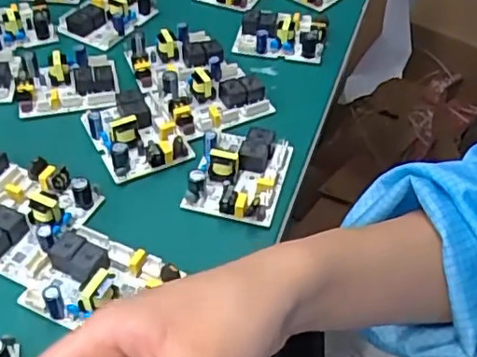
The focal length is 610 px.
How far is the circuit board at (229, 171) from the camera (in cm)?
42.5
